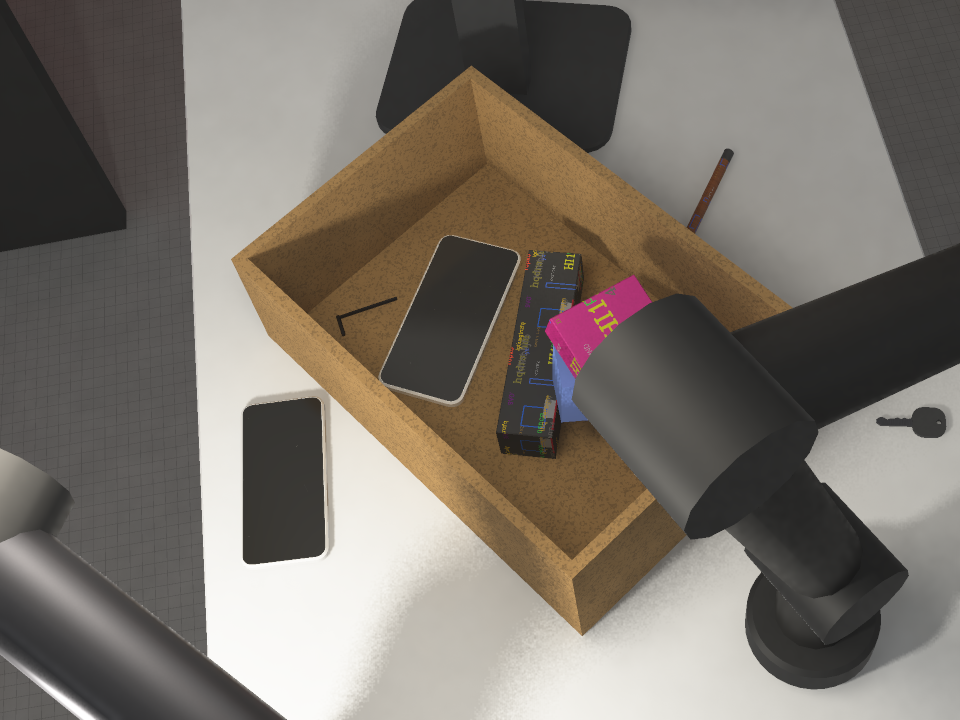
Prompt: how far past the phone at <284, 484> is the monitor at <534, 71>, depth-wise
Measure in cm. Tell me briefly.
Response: Close to 17.6 centimetres.

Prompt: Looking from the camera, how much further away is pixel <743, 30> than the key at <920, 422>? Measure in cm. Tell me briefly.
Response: Estimated 21.7 centimetres.

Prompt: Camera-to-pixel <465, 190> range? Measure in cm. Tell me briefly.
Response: 128.3 centimetres, roughly.

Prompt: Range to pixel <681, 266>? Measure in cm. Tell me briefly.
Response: Maybe 112.6 centimetres.

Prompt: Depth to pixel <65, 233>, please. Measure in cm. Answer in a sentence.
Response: I'd estimate 247.4 centimetres.

